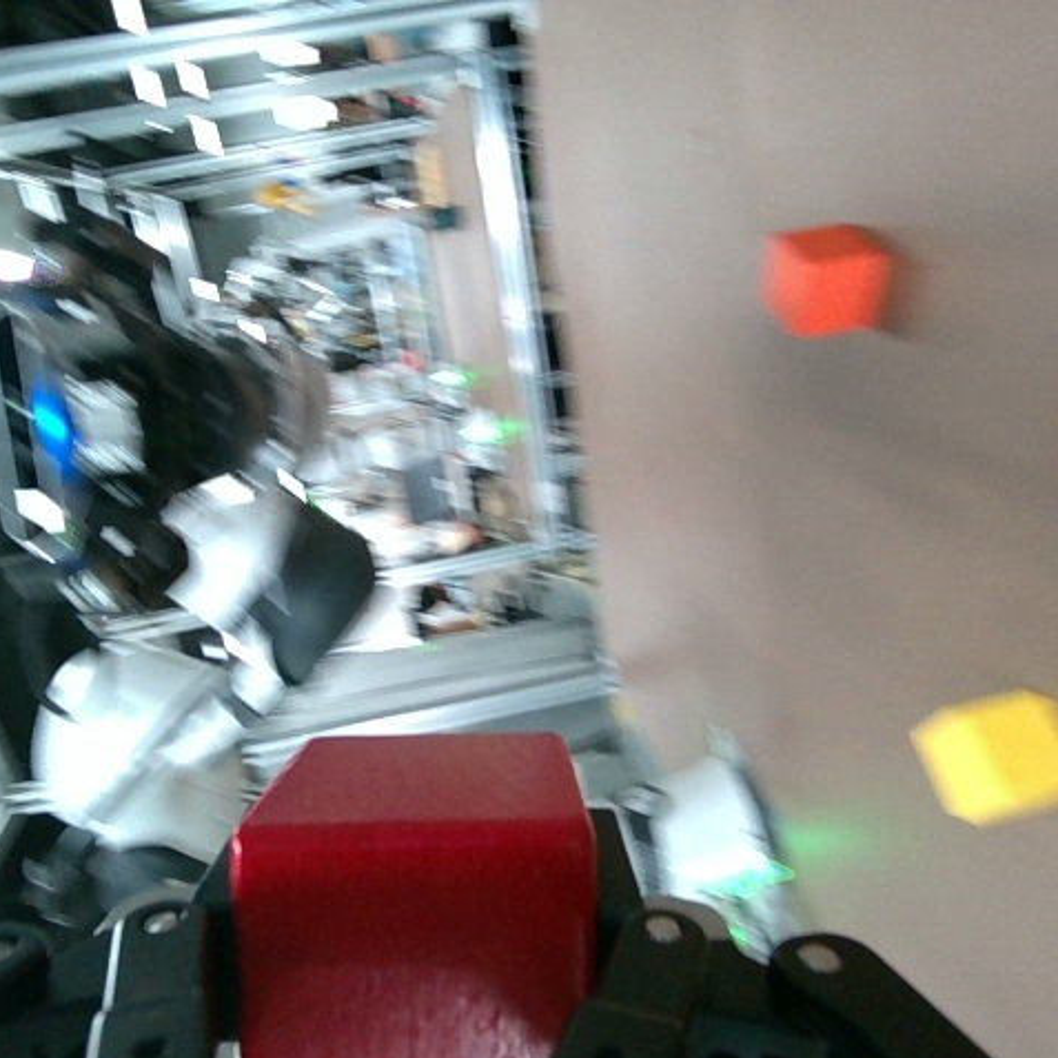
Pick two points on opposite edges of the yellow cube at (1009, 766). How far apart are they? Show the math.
True span ~ 6.0 cm
Endpoints: (991, 698), (1022, 814)
Span in the image = sqrt((1022 - 991)**2 + (814 - 698)**2) = 120 px
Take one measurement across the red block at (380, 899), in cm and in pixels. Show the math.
True span ~ 4.9 cm
Endpoints: (236, 899), (595, 899)
Span in the image = 595 - 236 = 359 px
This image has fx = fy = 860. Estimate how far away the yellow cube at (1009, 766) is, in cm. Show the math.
Distance = focal length * true span / span in the image = 860 * 6.0 / 120 = 43.0 cm
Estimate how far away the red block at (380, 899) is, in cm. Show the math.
Distance = focal length * true span / span in the image = 860 * 4.9 / 359 = 11.7 cm
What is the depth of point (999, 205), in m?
0.412
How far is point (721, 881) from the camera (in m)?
0.940
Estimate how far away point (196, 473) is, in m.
0.325
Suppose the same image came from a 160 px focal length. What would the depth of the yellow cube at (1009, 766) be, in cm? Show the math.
Distance = focal length * true span / span in the image = 160 * 6.0 / 120 = 8.0 cm
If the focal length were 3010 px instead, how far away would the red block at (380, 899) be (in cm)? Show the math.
Distance = focal length * true span / span in the image = 3010 * 4.9 / 359 = 41.1 cm
